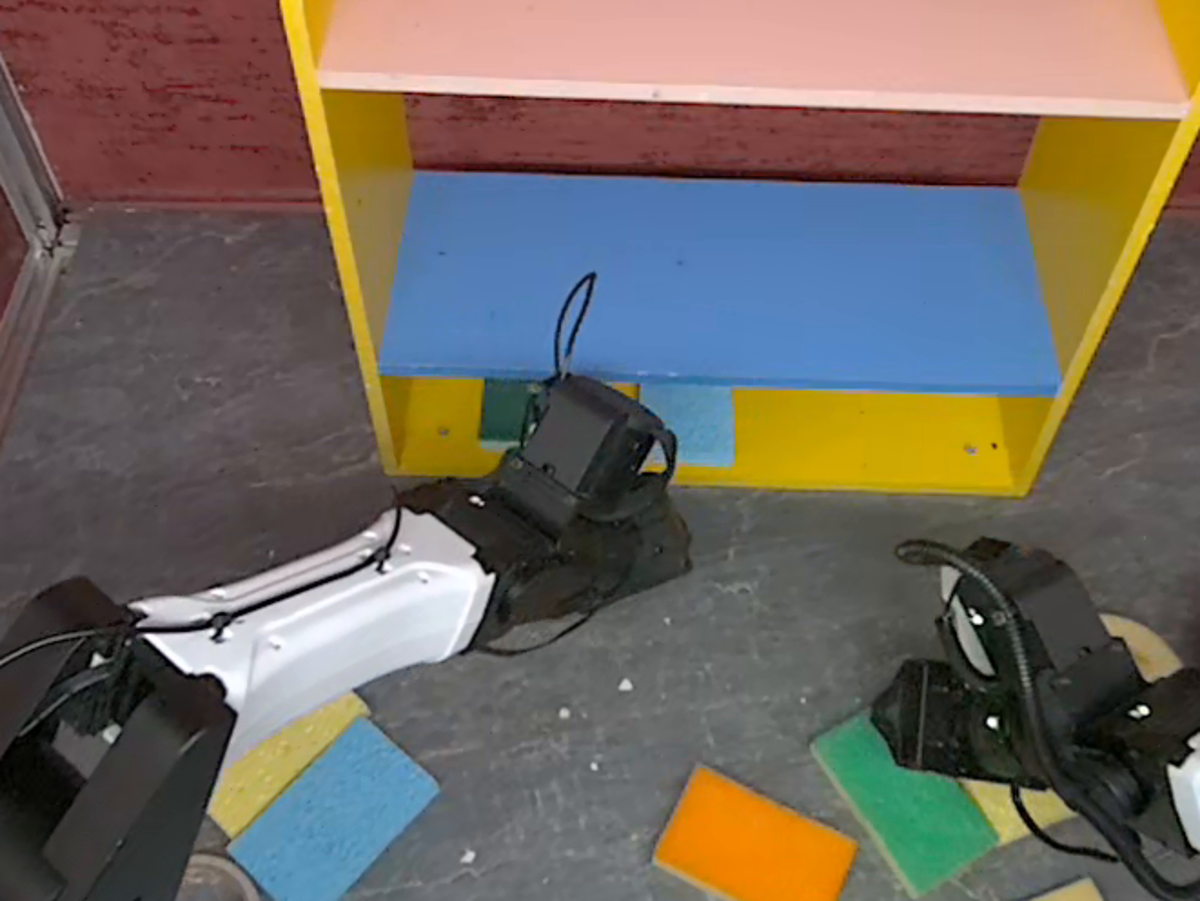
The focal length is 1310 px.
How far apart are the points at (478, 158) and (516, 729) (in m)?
0.539
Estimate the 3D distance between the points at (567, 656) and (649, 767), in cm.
10.1
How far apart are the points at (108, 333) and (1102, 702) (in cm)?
85.9
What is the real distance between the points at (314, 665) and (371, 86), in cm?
34.6
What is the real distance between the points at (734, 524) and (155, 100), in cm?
63.9
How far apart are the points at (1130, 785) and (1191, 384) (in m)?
0.578
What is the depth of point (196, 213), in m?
1.240
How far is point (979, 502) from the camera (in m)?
1.041
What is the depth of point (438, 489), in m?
0.677
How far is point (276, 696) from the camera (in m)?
0.527
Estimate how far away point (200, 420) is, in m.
1.088
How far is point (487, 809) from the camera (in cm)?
88.0
